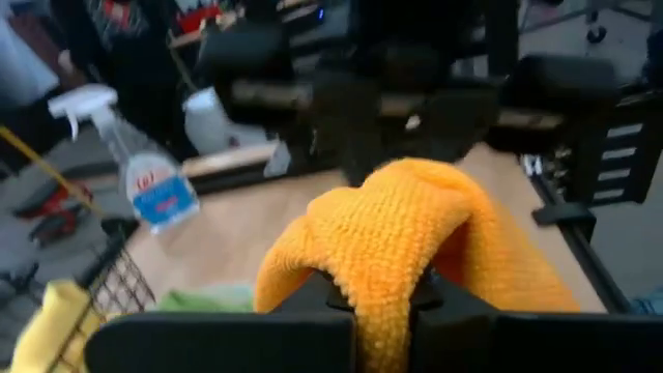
Q: Need depth of the point at <584, 257> from the camera. (Unit: centimetres)
A: 35.3 centimeters.
Q: In this picture, how far from the camera is the point at <238, 230>, in centimetres?
A: 58.8 centimeters.
Q: Between the point at <353, 86> and the point at <267, 178>, which is at greater depth?
A: The point at <267, 178>.
Q: From this vantage point, how far off is the point at <200, 205>, in centimetres?
A: 69.7 centimeters.
Q: Please compare the point at <580, 98> and the point at <481, 218> and say which is nearer to the camera.
A: The point at <481, 218>.
Q: Determine the distance from the point at <200, 205> to the point at <580, 98>. (Unit: centimetres)
A: 67.5 centimeters.
Q: So how far is the point at <481, 218> from the point at <267, 178>, in centimetres?
A: 61.2 centimeters.
